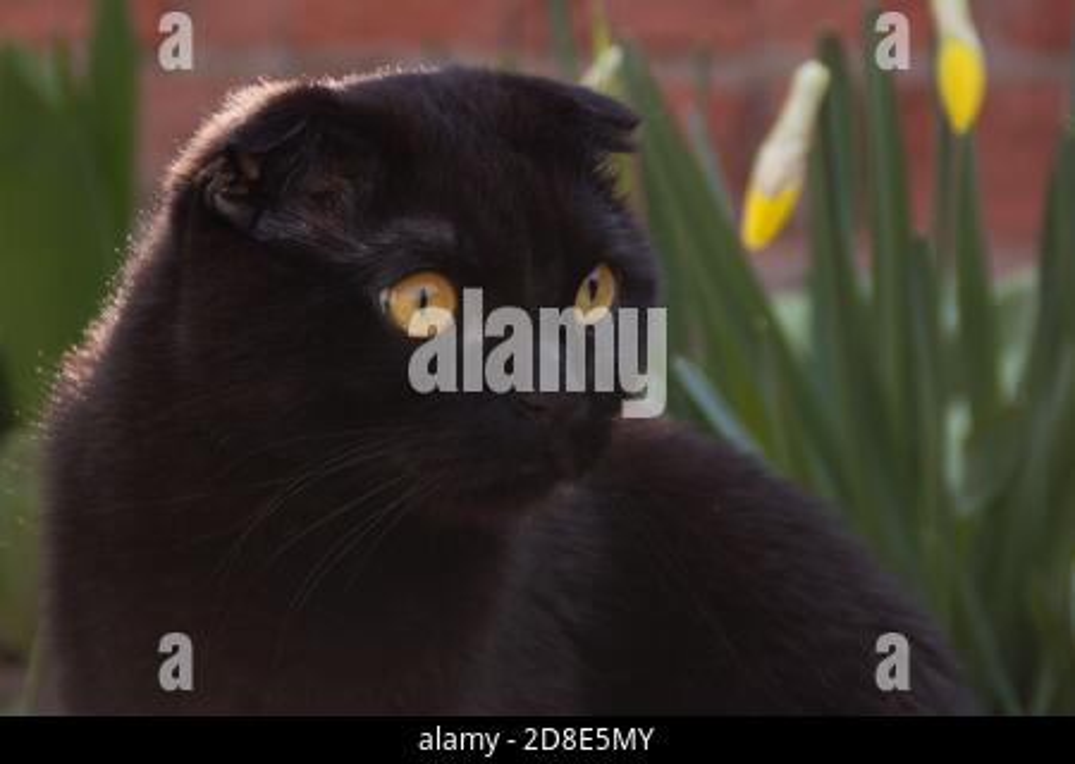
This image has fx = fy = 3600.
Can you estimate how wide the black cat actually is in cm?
15.4

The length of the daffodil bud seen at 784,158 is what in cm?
5.0

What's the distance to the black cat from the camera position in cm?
79.1

